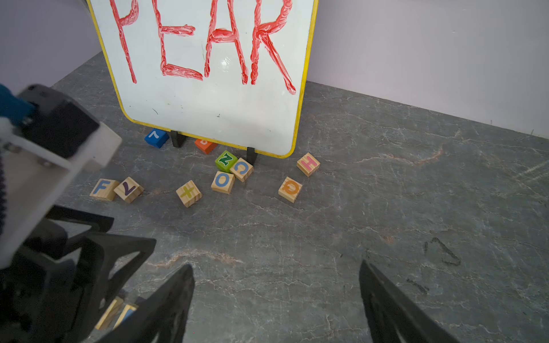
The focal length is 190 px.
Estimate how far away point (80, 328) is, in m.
0.11
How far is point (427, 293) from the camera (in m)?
0.26
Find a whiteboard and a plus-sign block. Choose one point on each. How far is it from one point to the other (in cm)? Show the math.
Whiteboard: at (233, 104), depth ≈ 31.4 cm
Plus-sign block: at (189, 194), depth ≈ 31.3 cm
Offset across the image ≈ 15.5 cm
Depth offset = 31.4 - 31.3 = 0.1 cm
Distance = √(offset across the image² + depth offset²) = √(15.5² + 0.1²) = 15.5 cm
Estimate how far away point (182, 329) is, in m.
0.09
